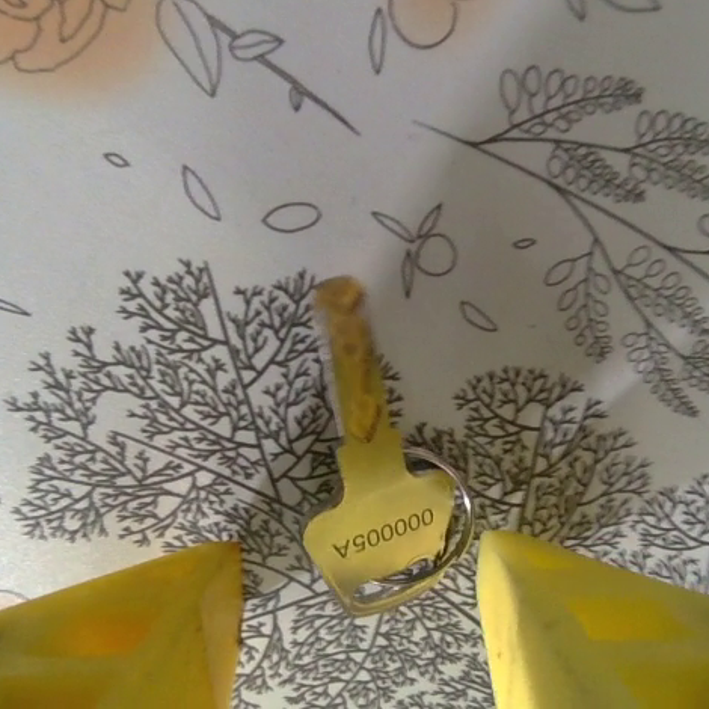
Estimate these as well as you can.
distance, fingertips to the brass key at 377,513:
1.0 centimeters
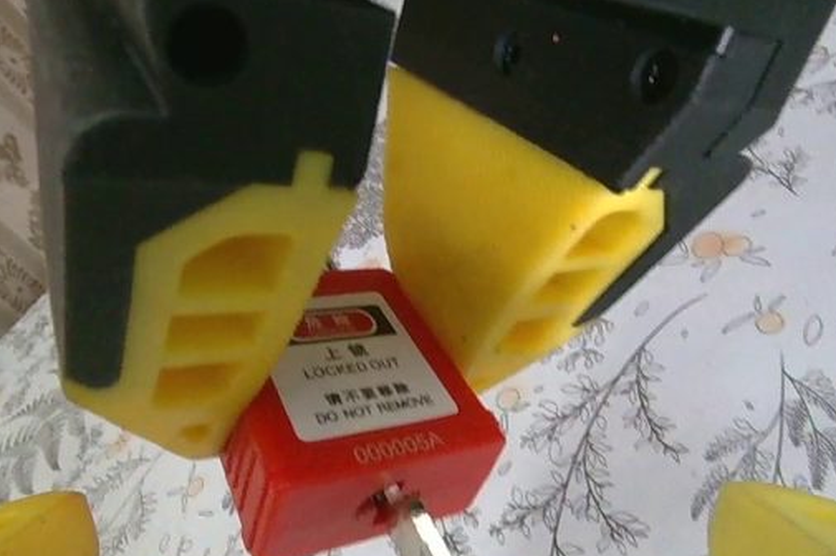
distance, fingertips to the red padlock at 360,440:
1.5 centimeters
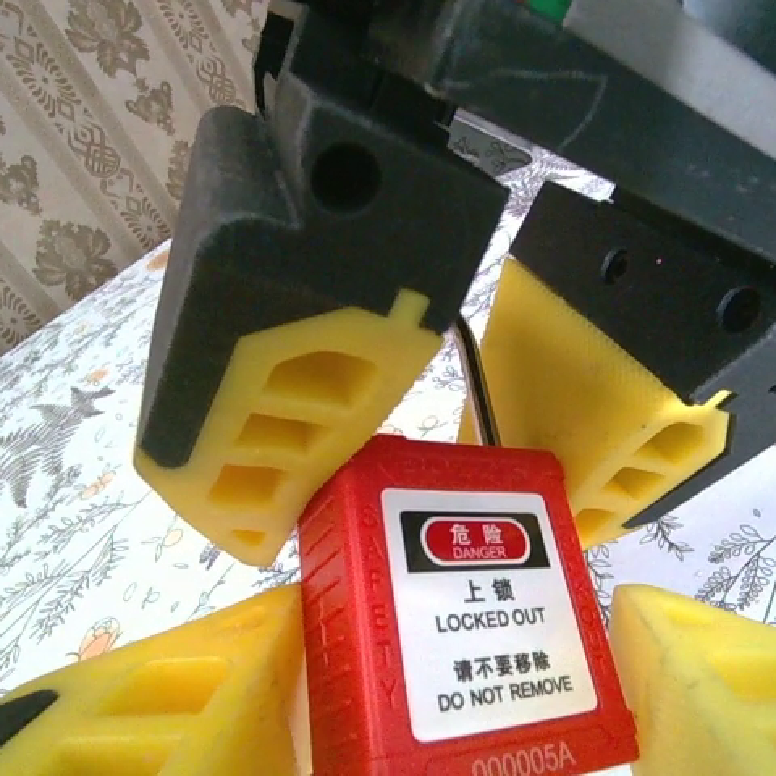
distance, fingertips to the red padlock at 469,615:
1.3 centimeters
